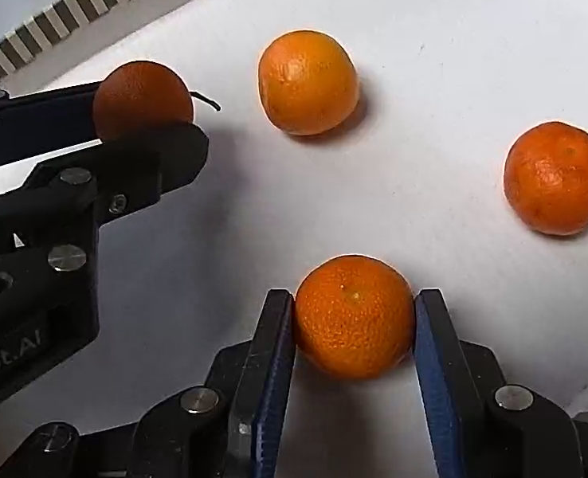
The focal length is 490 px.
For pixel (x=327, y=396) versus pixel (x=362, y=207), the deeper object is pixel (x=362, y=207).
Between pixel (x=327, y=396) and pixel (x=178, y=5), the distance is eighteen centimetres.
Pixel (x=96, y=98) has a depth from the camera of fourteen centimetres.
